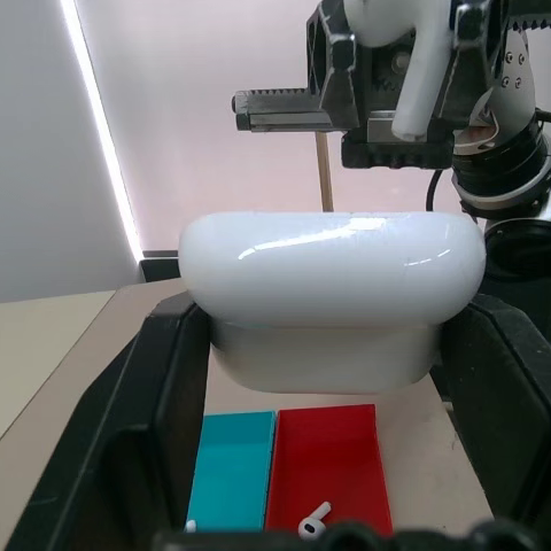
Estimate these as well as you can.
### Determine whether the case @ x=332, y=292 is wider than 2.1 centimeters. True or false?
True.

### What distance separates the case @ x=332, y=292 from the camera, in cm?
7.6 centimeters.

